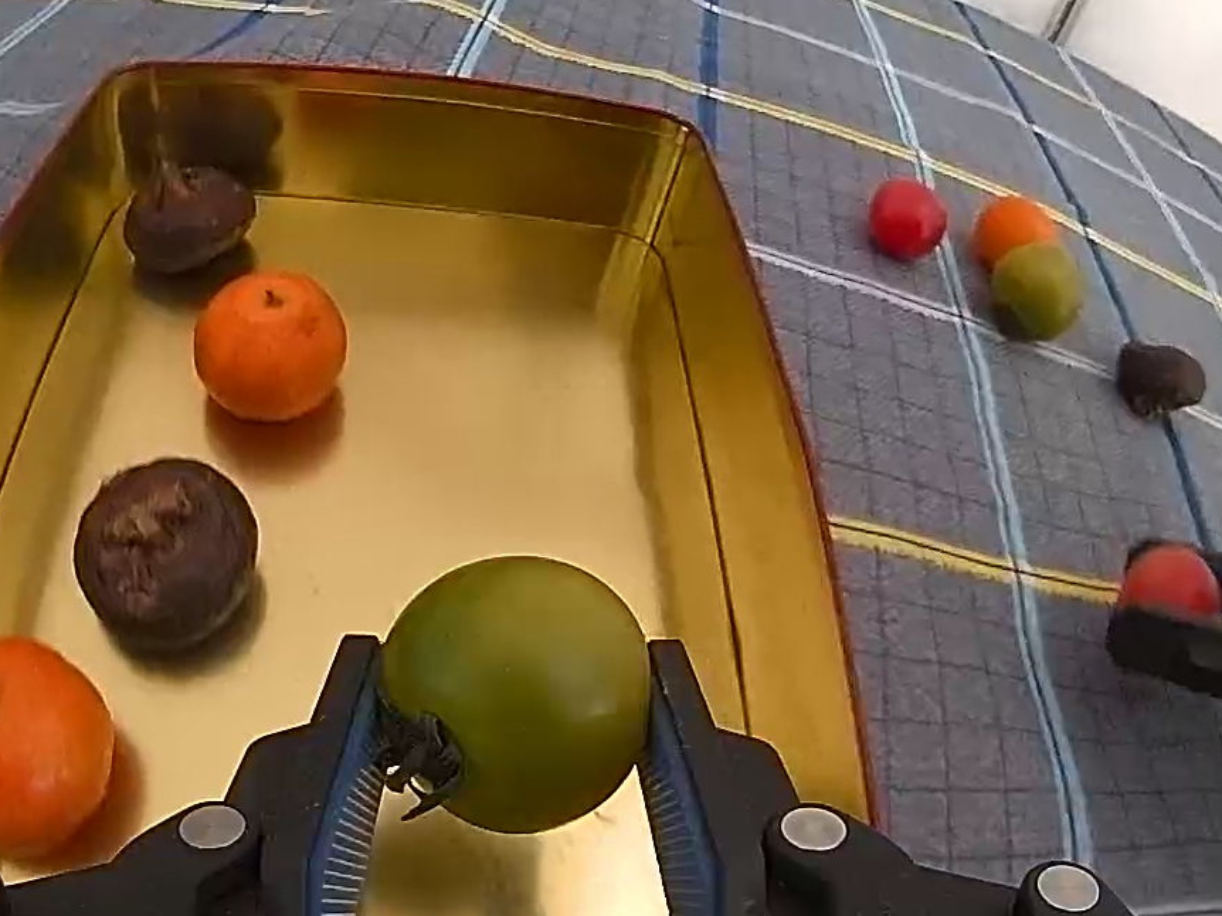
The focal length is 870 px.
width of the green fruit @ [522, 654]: 2.7 cm
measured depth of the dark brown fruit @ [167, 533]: 15.9 cm
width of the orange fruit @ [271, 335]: 3.7 cm
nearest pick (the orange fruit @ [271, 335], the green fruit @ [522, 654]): the green fruit
